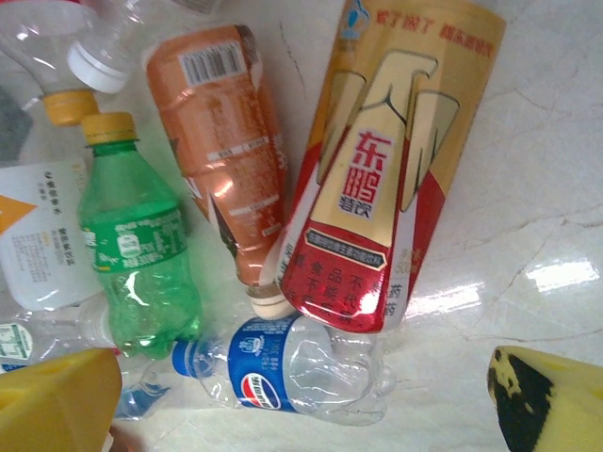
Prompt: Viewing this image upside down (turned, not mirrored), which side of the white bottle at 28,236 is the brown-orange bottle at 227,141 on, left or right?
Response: Left

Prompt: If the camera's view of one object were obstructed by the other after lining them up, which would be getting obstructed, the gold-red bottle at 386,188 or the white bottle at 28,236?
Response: The white bottle

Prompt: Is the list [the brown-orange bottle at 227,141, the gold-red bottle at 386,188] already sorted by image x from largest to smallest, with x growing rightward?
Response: No

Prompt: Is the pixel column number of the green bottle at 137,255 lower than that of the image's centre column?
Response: Yes

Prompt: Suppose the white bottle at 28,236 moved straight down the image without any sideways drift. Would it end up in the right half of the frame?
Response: No

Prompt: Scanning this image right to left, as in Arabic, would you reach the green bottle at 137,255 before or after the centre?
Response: After

